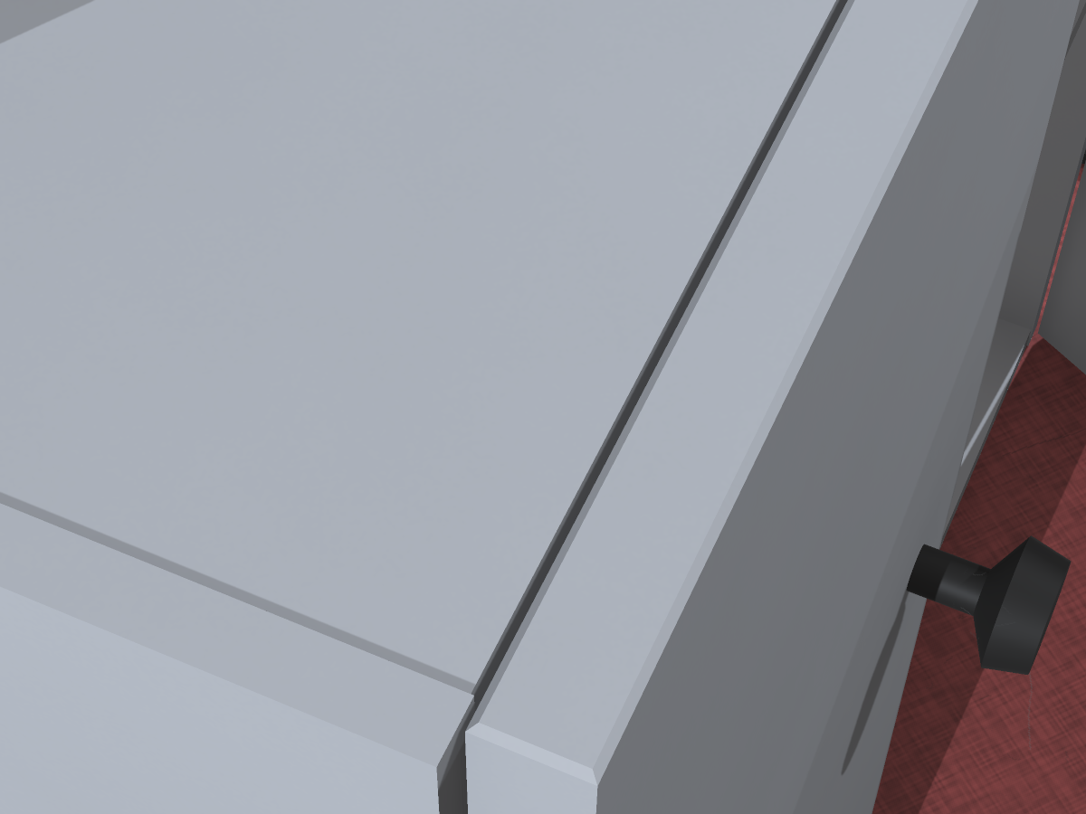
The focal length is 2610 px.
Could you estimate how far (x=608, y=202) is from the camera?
28.9 cm

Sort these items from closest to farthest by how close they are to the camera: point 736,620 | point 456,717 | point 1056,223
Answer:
point 456,717
point 736,620
point 1056,223

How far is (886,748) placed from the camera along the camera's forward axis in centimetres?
63.6

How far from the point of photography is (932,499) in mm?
502

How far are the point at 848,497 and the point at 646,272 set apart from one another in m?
0.091

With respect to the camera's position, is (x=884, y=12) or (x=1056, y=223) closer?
(x=884, y=12)

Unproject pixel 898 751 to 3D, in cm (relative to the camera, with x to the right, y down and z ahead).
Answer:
(10.1, 9.8, 74.5)

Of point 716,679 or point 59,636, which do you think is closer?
point 59,636

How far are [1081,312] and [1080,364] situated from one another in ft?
0.074

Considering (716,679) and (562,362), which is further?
(716,679)

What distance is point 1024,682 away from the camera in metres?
0.758

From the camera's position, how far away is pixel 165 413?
272 mm

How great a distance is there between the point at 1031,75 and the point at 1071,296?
1.357ft

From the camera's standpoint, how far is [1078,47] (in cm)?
71.6

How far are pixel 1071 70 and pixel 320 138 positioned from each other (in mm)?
468

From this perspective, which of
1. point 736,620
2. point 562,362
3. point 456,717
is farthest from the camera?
point 736,620

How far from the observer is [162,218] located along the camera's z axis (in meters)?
0.287

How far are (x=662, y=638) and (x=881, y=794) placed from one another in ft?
1.620

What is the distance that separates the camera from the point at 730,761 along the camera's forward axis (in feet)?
1.128

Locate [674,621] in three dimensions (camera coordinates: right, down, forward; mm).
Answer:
(13, 21, 260)

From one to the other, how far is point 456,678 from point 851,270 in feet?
0.222

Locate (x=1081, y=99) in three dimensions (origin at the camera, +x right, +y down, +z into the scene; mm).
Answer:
(150, -86, 731)

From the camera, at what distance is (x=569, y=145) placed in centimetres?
29.3
